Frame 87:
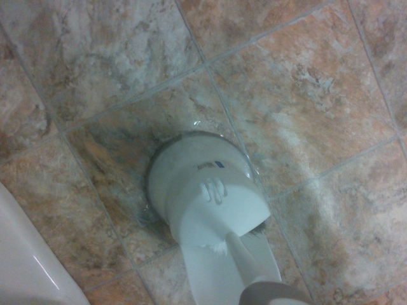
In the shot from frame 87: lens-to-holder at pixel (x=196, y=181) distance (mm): 356
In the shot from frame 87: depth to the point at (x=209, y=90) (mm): 482
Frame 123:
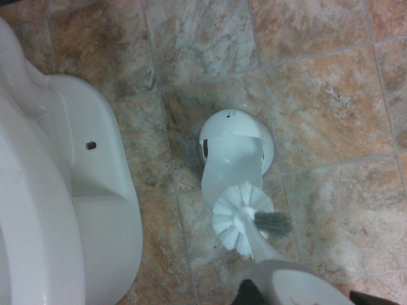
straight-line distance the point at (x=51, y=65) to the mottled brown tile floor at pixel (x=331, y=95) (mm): 534
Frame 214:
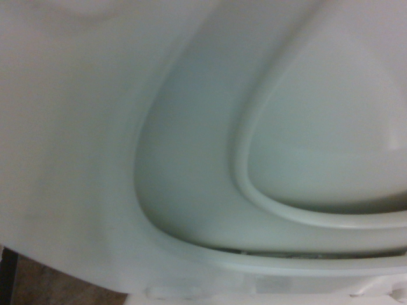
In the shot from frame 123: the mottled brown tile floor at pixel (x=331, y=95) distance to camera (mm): 681
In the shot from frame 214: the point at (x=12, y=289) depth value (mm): 567
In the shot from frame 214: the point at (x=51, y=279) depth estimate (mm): 615
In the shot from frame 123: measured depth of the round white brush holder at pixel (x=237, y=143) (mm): 548
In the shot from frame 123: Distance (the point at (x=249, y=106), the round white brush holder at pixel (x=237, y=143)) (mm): 174
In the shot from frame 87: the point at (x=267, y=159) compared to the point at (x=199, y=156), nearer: point at (x=199, y=156)
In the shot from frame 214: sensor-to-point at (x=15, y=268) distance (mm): 598
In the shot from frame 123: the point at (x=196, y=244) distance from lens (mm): 701
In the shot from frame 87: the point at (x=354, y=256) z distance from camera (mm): 539
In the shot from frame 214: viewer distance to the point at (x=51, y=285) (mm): 613
